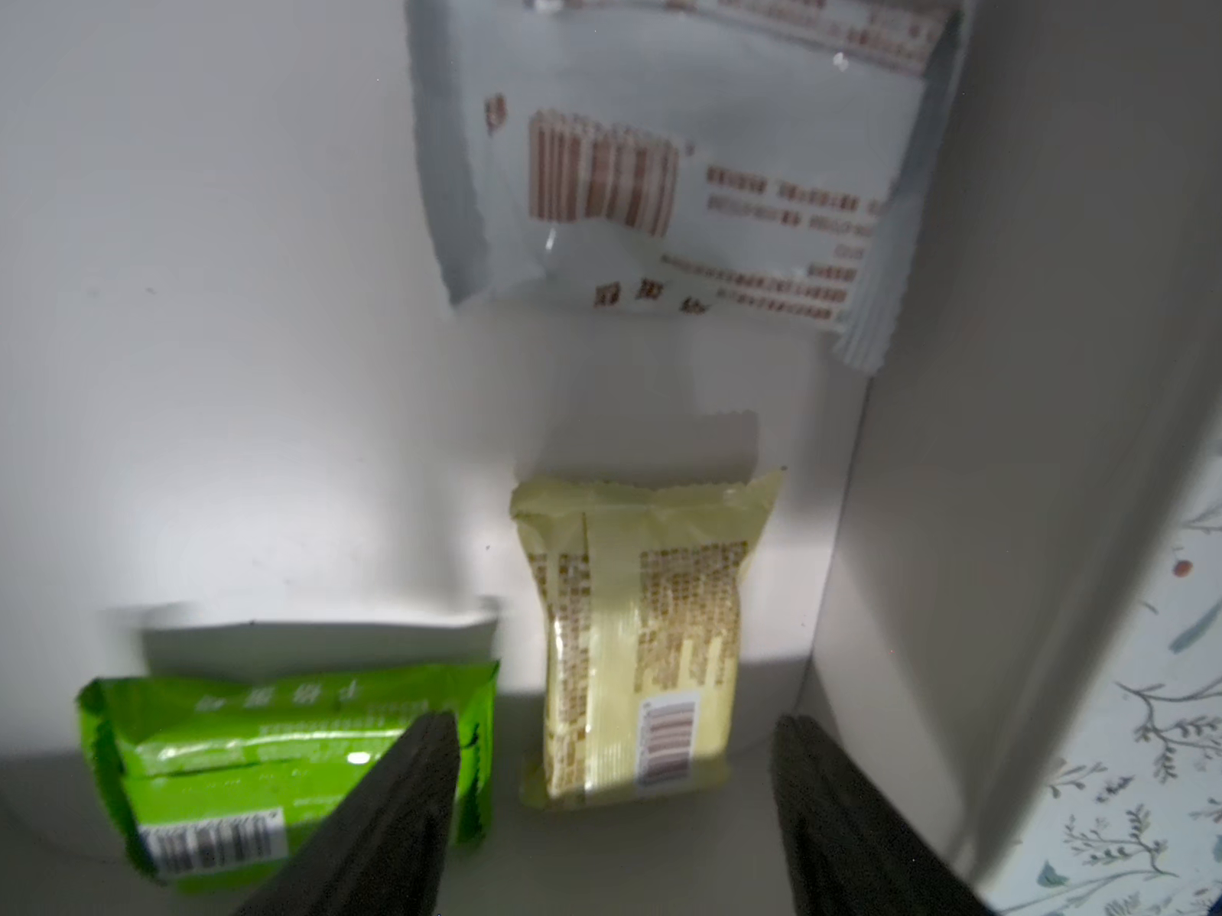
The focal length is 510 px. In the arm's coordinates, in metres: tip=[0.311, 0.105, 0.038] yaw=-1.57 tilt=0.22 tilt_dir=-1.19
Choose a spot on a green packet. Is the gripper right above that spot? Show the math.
Green packet: at (268, 737)
Spot straight below the gripper: (611, 680)
Offset right in the image ≈ -0.066 m
Offset up in the image ≈ -0.001 m
Image right, in the arm's axes = (cos(yaw), sin(yaw)) = (cos(-1.57), sin(-1.57)) = (0.001, -1.000)
Image up, in the arm's axes = (-sin(yaw), cos(yaw)) = (1.000, 0.001)
Move = offset right * image right + offset up * image up = -0.066 * (0.001, -1.000) + (-0.001) * (1.000, 0.001) = (-0.001, 0.066) m
Goal = tip + move = (0.311, 0.105) + (-0.001, 0.066) = (0.310, 0.171) m
Distance to move = sqrt((-0.001)^2 + 0.066^2) = 0.066 m
Lined up (within 0.02 m)? 0.066 >= 0.02, so no
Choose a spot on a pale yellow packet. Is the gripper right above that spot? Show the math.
Pale yellow packet: at (641, 618)
Spot straight below the gripper: (611, 680)
Offset right in the image ≈ 0.006 m
Offset up in the image ≈ 0.014 m
Image right, in the arm's axes = (cos(yaw), sin(yaw)) = (cos(-1.57), sin(-1.57)) = (0.001, -1.000)
Image up, in the arm's axes = (-sin(yaw), cos(yaw)) = (1.000, 0.001)
Move = offset right * image right + offset up * image up = 0.006 * (0.001, -1.000) + 0.014 * (1.000, 0.001) = (0.014, -0.006) m
Goal = tip + move = (0.311, 0.105) + (0.014, -0.006) = (0.325, 0.099) m
Distance to move = sqrt(0.014^2 + (-0.006)^2) = 0.015 m
Lined up (within 0.02 m)? 0.015 < 0.02, so yes
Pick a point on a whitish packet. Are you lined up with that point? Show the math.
Whitish packet: at (665, 180)
Spot straight below the gripper: (611, 680)
Offset right in the image ≈ 0.007 m
Offset up in the image ≈ 0.089 m
Image right, in the arm's axes = (cos(yaw), sin(yaw)) = (cos(-1.57), sin(-1.57)) = (0.001, -1.000)
Image up, in the arm's axes = (-sin(yaw), cos(yaw)) = (1.000, 0.001)
Move = offset right * image right + offset up * image up = 0.007 * (0.001, -1.000) + 0.089 * (1.000, 0.001) = (0.089, -0.007) m
Goal = tip + move = (0.311, 0.105) + (0.089, -0.007) = (0.400, 0.098) m
Distance to move = sqrt(0.089^2 + (-0.007)^2) = 0.089 m
Lined up (within 0.02 m)? 0.089 >= 0.02, so no
